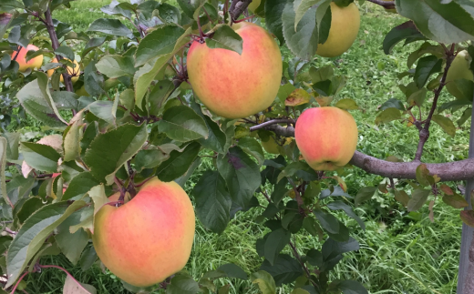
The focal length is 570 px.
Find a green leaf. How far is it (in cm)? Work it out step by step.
Pixel: (36, 236)
Edges: (5, 286), (64, 202)
Span in the image = √((64 - 5)² + (286 - 202)²) = 103 px
True span ≈ 8.2 cm
Distance = focal length · true span / span in the image = 570 · 8.2 / 103 = 45.4 cm
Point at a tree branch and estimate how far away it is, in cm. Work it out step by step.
Pixel: (434, 106)
Edges: (416, 160), (453, 44)
Span in the image = √((453 - 416)² + (160 - 44)²) = 122 px
True span ≈ 15.1 cm
Distance = focal length · true span / span in the image = 570 · 15.1 / 122 = 70.5 cm
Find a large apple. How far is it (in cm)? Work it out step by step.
Pixel: (146, 234)
Edges: (108, 268), (187, 196)
Span in the image = √((187 - 108)² + (268 - 196)²) = 107 px
True span ≈ 9.0 cm
Distance = focal length · true span / span in the image = 570 · 9.0 / 107 = 47.9 cm
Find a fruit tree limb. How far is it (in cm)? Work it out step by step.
Pixel: (56, 46)
Edges: (47, 7), (70, 91)
Span in the image = √((70 - 47)² + (91 - 7)²) = 87 px
True span ≈ 12.3 cm
Distance = focal length · true span / span in the image = 570 · 12.3 / 87 = 80.6 cm
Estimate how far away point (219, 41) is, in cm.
46.8
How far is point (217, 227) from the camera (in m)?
0.619
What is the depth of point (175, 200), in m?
0.496
